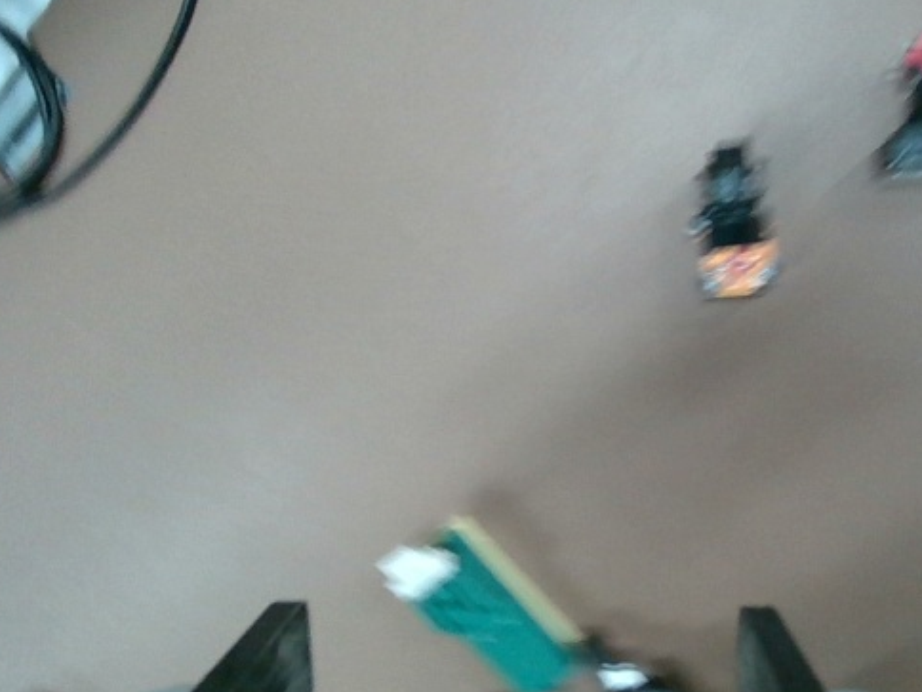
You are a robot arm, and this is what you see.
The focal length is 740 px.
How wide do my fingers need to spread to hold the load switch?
Approximately 5.7 cm.
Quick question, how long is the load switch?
About 12.1 cm, I think.
